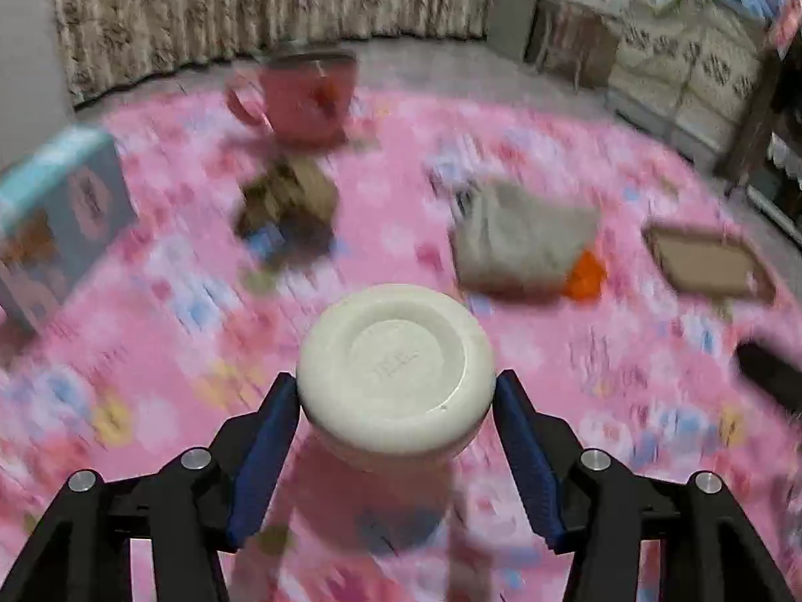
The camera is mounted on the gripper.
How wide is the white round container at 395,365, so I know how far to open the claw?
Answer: 5.6 centimetres
